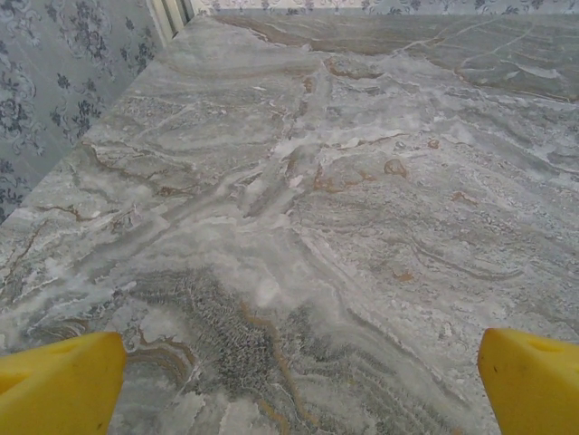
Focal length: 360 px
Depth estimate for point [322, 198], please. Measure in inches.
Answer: The depth is 8.2 in.
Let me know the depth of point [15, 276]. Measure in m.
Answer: About 0.194 m from the camera.
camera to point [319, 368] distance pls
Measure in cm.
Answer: About 14.8 cm from the camera.
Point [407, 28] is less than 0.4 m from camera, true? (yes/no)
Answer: yes
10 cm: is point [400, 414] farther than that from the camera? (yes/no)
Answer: yes
